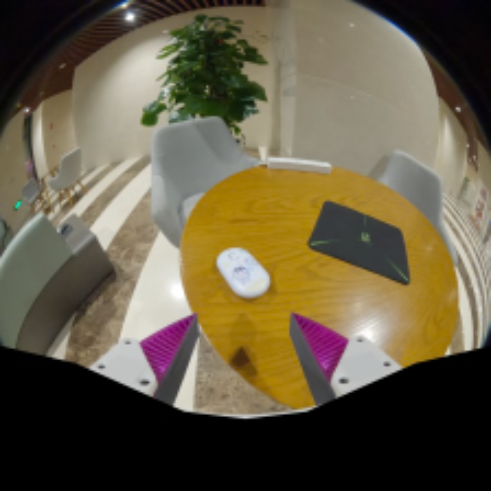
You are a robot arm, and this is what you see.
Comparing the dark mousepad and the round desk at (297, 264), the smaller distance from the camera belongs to the round desk.
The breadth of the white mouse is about 58 mm.
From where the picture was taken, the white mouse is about 283 mm away.
